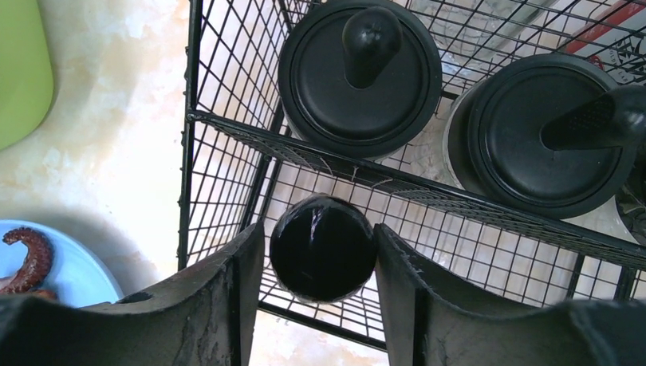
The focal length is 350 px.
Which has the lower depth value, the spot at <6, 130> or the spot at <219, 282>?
The spot at <219, 282>.
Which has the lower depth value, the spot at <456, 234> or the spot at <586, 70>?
The spot at <586, 70>.
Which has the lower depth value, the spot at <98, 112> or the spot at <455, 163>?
The spot at <455, 163>.
